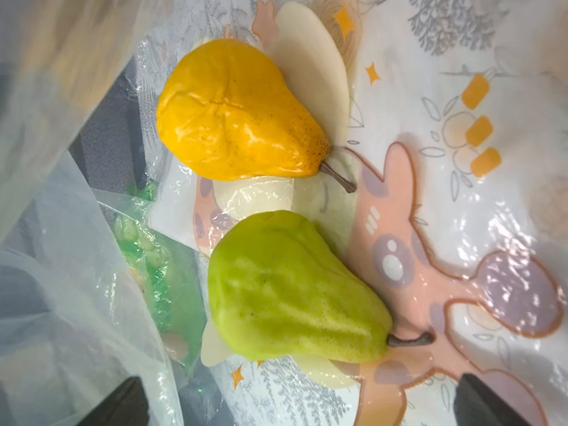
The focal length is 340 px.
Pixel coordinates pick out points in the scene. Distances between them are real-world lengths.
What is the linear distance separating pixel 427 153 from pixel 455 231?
1.15 inches

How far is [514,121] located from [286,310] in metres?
0.106

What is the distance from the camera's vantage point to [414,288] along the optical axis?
0.470ft

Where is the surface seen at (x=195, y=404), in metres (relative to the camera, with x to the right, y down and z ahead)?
(-0.114, 0.232, 0.452)

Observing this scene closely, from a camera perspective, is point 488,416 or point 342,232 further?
point 342,232

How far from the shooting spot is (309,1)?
0.165 m

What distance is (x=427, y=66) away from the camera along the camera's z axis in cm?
11.9

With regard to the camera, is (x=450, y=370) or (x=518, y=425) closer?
(x=518, y=425)

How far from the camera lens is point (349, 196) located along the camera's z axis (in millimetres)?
166

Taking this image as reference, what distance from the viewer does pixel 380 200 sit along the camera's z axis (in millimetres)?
150

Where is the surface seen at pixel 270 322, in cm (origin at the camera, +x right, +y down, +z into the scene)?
(-0.5, 4.4, 14.7)

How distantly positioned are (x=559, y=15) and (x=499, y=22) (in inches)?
0.61

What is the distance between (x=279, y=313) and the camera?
0.147 m

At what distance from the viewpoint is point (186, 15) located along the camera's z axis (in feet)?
0.996

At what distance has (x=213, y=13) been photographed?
0.257 meters

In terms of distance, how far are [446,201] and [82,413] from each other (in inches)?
24.32

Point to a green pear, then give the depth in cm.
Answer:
[289,295], 14.7 cm

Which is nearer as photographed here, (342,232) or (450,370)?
(450,370)

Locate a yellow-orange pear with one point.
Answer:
[236,112]
